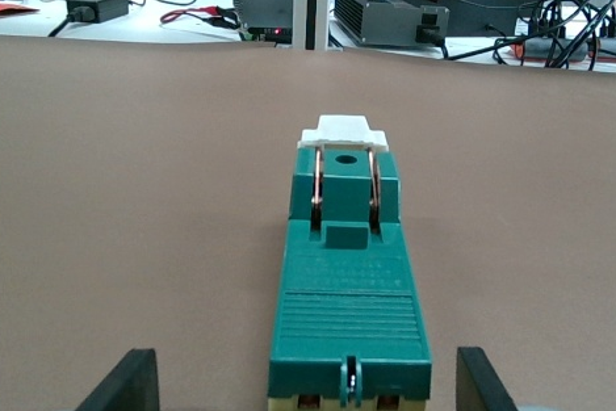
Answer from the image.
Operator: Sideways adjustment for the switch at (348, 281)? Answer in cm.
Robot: Right 1.3 centimetres.
